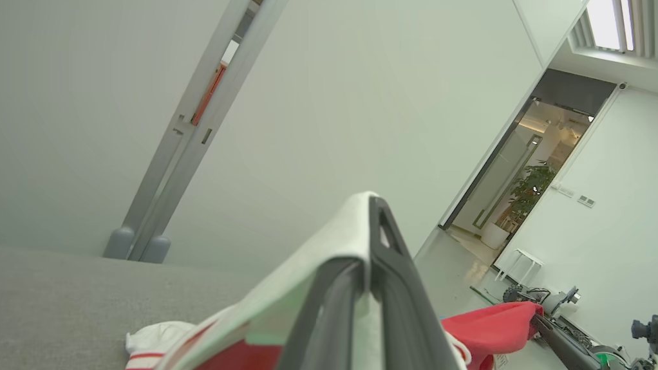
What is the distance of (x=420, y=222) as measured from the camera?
118.5 centimetres

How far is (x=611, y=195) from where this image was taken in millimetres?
2848

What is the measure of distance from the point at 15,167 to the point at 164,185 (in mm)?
228

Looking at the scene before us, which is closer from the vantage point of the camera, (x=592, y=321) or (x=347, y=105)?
(x=347, y=105)

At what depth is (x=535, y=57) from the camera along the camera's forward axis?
1.08 m

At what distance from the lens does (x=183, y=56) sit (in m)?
0.58

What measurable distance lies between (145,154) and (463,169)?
1.01 m

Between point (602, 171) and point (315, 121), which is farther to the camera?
point (602, 171)

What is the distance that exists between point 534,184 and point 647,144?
3.891 ft

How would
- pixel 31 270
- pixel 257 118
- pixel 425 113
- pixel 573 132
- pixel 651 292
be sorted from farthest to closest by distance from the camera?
pixel 573 132, pixel 651 292, pixel 425 113, pixel 257 118, pixel 31 270

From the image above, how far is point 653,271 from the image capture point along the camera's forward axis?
2.43 meters

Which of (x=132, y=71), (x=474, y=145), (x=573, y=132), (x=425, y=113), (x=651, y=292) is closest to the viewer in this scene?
(x=132, y=71)

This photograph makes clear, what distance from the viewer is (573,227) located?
3.00m

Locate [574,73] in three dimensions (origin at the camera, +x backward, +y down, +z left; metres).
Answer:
(-3.420, -1.310, -2.866)

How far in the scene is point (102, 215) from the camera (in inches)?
25.32

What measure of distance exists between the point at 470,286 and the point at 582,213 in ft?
5.34

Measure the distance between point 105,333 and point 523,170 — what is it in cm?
446.1

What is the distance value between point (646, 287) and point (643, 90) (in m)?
2.00

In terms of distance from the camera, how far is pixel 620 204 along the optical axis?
2.77m

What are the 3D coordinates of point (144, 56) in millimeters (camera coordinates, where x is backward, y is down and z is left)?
(-558, -218, 311)

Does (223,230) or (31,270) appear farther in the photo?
(223,230)

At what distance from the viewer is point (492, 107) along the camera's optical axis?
107.9 centimetres

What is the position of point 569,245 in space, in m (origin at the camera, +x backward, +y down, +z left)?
(-2.974, 0.617, -2.448)
